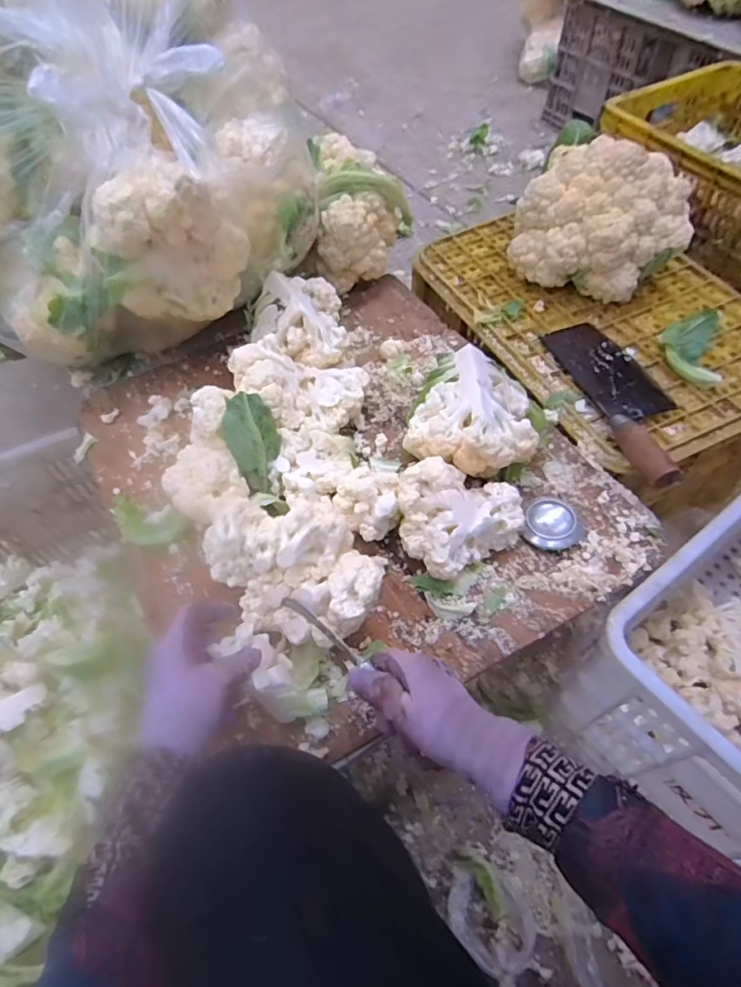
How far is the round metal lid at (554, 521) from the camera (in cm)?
54.0
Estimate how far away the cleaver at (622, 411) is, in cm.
61.4
